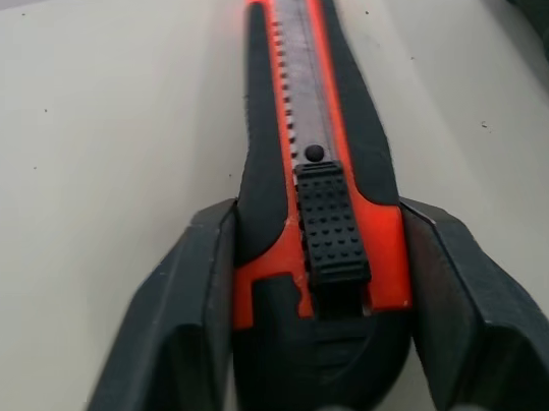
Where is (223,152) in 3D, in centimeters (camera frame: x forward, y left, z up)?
(10.6, 1.3, 1.4)

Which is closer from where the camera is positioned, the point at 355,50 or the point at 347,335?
the point at 347,335

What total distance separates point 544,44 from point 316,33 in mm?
77

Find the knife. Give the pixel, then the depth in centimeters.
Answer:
[308,150], 9.9 centimeters

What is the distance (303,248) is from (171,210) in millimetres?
35

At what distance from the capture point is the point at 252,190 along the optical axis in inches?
3.74

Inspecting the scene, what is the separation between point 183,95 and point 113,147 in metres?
0.025

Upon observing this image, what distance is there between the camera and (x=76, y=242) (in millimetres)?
101

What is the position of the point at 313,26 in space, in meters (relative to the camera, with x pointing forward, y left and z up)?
(0.125, -0.012, 0.057)

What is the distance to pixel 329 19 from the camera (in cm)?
12.6

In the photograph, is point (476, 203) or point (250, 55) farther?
point (250, 55)

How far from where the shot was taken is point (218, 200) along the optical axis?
9.6cm

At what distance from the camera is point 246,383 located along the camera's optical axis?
7.9cm

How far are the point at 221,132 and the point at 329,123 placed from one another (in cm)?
3.0

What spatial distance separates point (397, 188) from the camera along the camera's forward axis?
9.8 cm

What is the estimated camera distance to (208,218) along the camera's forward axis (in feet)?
0.284

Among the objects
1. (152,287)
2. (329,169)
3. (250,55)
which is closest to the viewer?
(152,287)

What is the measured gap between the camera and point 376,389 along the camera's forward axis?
0.075 metres
